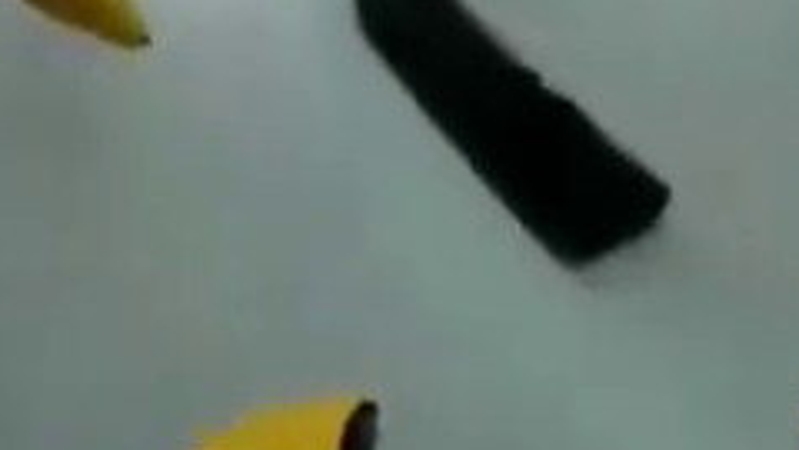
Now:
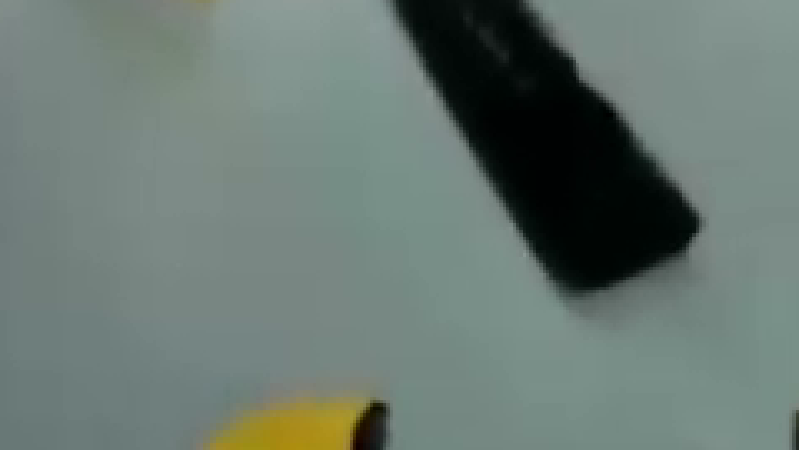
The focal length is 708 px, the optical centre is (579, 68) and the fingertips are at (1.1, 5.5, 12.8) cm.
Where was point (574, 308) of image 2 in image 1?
[571, 280]
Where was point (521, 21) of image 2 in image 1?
[483, 42]
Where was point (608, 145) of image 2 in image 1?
[579, 139]
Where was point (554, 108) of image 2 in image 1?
[526, 112]
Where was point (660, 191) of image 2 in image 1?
[631, 172]
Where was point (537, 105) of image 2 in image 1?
[511, 111]
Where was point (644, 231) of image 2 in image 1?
[622, 207]
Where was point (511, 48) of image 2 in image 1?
[478, 66]
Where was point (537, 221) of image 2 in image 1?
[527, 205]
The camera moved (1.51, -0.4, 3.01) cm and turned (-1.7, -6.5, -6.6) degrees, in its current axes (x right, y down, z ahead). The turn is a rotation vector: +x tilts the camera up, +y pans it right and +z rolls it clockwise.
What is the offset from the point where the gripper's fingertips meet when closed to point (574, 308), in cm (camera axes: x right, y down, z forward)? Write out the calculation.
Same point in image 1: (571, 280)
Lens distortion: small
Without the rotation = (571, 280) rotated by (1.7, 6.5, 6.6) degrees = (628, 260)
Shift in x = 628 − 574 = 54 px
Pixels from centre = 628 − 579 = 49 px
Depth = (focal length × move right − pixels from centre × move ahead) / shift = (708 × 1.51 − 49 × 3.01) / 54 = (1069.08 − 147.49) / 54 = 921.59 / 54 = 17.1 cm
Right of the camera ≈ -0.1 cm
Down from the camera ≈ 6.0 cm
Offset = (right, down, depth) − fingertips = (-0.1, 6.0, 17.1) − (1.1, 5.5, 12.8) = (-1.2, 0.5, 4.3) cm
Would the fingertips close on that exact spot? no
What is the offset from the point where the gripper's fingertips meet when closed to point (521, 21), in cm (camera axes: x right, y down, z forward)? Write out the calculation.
Same point in image 1: (483, 42)
Lens distortion: small
Without the rotation = (483, 42) rotated by (1.7, 6.5, 6.6) degrees = (568, 15)
Shift in x = 568 − 521 = 47 px
Pixels from centre = 568 − 579 = -11 px
Depth = (focal length × move right − pixels from centre × move ahead) / shift = (708 × 1.51 − (-11) × 3.01) / 47 = (1069.08 − (-33.11)) / 47 = 1102.19 / 47 = 23.5 cm
Right of the camera = (x − centre x) × depth / focal length = (521 − 579) × 23.5 / 708 = -1.9 cm
Down from the camera = (y − centre y) × depth / focal length = (21 − 68) × 23.5 / 708 = -1.6 cm
Offset = (right, down, depth) − fingertips = (-1.9, -1.6, 23.5) − (1.1, 5.5, 12.8) = (-3.0, -7.1, 10.7) cm
Would the fingertips close on that exact spot? no
